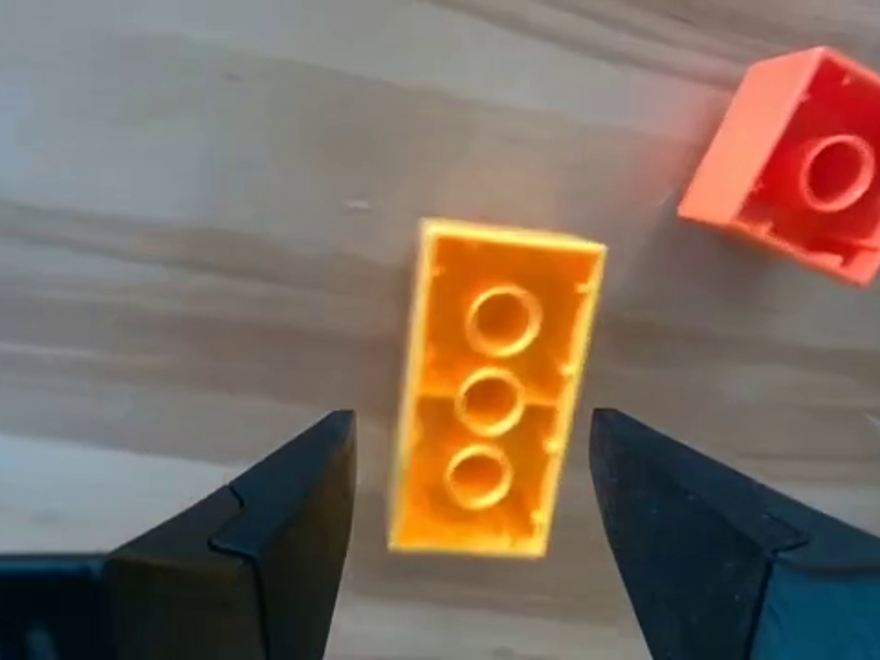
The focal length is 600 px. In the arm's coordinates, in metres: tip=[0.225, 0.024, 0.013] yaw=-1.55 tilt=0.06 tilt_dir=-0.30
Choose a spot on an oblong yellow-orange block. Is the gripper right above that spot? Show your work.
Oblong yellow-orange block: pixel (494, 389)
Where the gripper would land: (478, 420)
Gap right in the picture ~ 0.003 m
Gap up in the picture ~ 0.005 m
Picture right, in the arm's axes = (cos(yaw), sin(yaw)) = (cos(-1.55), sin(-1.55)) = (0.021, -1.000)
Picture up, in the arm's axes = (-sin(yaw), cos(yaw)) = (1.000, 0.021)
Move = gap right * picture right + gap up * picture up = 0.003 * (0.021, -1.000) + 0.005 * (1.000, 0.021) = (0.005, -0.003) m
Target = tip + move = (0.225, 0.024) + (0.005, -0.003) = (0.230, 0.021) m
Distance to move = sqrt(0.005**2 + (-0.003)**2) = 0.006 m
Lined up (within 0.02 m)? 0.006 < 0.02, so yes
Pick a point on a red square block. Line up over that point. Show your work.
Red square block: pixel (820, 165)
Where the gripper would land: (478, 420)
Gap right in the picture ~ 0.064 m
Gap up in the picture ~ 0.048 m
Picture right, in the arm's axes = (cos(yaw), sin(yaw)) = (cos(-1.55), sin(-1.55)) = (0.021, -1.000)
Picture up, in the arm's axes = (-sin(yaw), cos(yaw)) = (1.000, 0.021)
Move = gap right * picture right + gap up * picture up = 0.064 * (0.021, -1.000) + 0.048 * (1.000, 0.021) = (0.049, -0.063) m
Target = tip + move = (0.225, 0.024) + (0.049, -0.063) = (0.274, -0.039) m
Distance to move = sqrt(0.049**2 + (-0.063)**2) = 0.080 m
Lined up before the move (within 0.02 m)? 0.080 >= 0.02, so no
